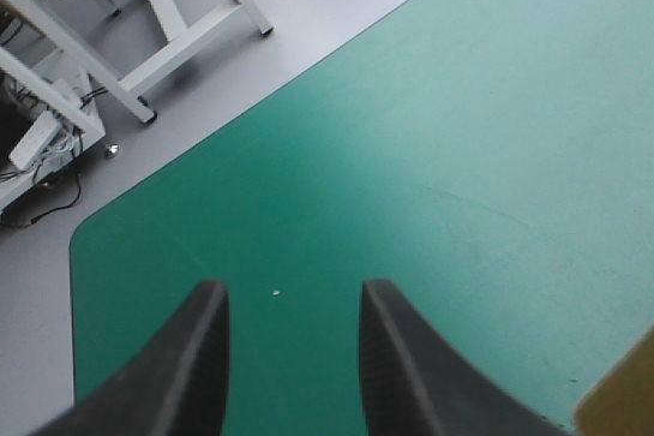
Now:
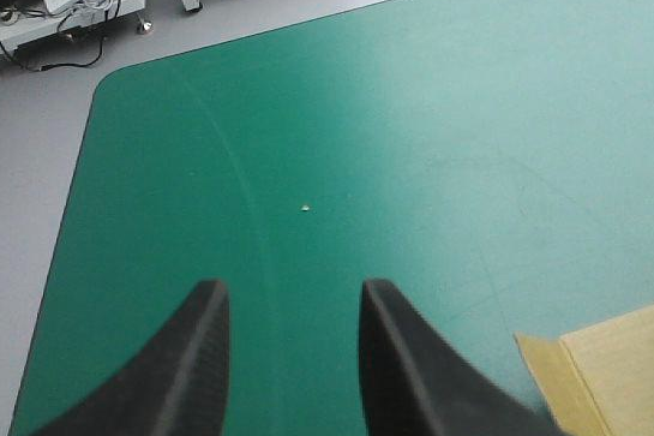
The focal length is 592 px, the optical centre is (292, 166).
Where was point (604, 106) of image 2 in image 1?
[490, 117]
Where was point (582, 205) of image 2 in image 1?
[498, 211]
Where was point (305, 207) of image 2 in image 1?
[275, 291]
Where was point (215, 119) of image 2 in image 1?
[180, 239]
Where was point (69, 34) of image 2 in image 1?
[45, 182]
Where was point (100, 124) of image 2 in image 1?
[83, 278]
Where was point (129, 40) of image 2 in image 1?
[101, 167]
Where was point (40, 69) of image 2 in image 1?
[29, 223]
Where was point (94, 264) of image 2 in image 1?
hidden
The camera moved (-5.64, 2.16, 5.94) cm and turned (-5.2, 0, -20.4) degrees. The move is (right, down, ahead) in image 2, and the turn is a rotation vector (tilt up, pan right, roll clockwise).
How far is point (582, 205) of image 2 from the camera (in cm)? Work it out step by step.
In image 1: (498, 211)
Lens distortion: small
Without the rotation = (498, 211) rotated by (5.2, 0, 20.4) degrees = (477, 227)
Shift in x = 477 − 582 = -105 px
Pixels from centre = 477 − 292 = 185 px
Depth = (focal length × move right − pixels from centre × move ahead) ÷ shift = (592 × (-5.64) − 185 × 5.94) ÷ (-105) = (-3338.88 − 1098.9) ÷ (-105) = -4437.78 ÷ (-105) = 42.3 cm
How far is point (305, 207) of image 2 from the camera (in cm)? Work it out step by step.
In image 1: (275, 291)
Lens distortion: small
Without the rotation = (275, 291) rotated by (5.2, 0, 20.4) degrees = (243, 223)
Shift in x = 243 − 305 = -62 px
Pixels from centre = 243 − 292 = -49 px
Depth = (focal length × move right − pixels from centre × move ahead) ÷ shift = (592 × (-5.64) − (-49) × 5.94) ÷ (-62) = (-3338.88 − (-291.06)) ÷ (-62) = -3047.82 ÷ (-62) = 49.2 cm
